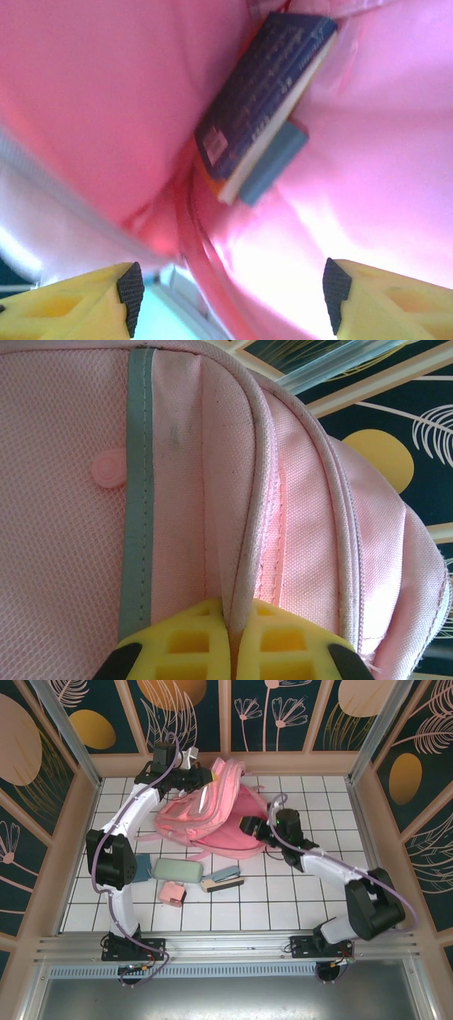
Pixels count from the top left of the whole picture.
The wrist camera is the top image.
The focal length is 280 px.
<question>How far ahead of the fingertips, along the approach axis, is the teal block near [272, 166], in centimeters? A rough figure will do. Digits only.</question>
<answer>17</answer>
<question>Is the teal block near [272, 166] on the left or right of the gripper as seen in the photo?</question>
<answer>right</answer>
